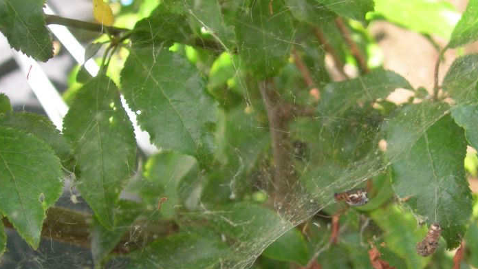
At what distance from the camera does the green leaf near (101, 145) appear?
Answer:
0.279 metres
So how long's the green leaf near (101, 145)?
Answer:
0.052 metres
